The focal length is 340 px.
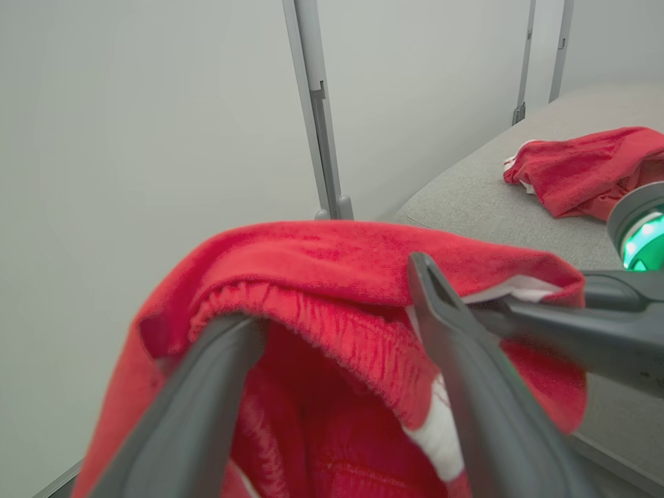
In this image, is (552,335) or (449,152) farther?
(449,152)

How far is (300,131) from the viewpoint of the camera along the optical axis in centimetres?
66.5

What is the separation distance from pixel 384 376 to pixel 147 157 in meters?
0.517

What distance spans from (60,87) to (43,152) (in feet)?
0.262

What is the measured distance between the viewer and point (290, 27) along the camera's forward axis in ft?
1.890

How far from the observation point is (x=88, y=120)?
0.430 m

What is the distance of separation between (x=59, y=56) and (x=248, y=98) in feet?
0.829

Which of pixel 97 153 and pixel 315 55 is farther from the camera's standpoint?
pixel 315 55

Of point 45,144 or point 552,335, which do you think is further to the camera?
point 45,144

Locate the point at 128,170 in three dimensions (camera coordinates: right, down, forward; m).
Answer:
(-0.282, -0.110, 0.481)

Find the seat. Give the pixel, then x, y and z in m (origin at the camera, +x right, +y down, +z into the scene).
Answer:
(484, 201), at (0.217, -0.068, 0.467)

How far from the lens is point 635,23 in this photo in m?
1.017

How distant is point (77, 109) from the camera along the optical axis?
41.9cm

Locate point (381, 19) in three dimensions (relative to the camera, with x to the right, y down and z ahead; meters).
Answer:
(0.108, -0.503, 0.712)

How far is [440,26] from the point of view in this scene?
86.5 centimetres

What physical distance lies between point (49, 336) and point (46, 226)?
0.514ft

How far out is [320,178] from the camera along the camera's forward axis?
2.448 feet

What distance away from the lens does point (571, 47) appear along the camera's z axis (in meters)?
1.224
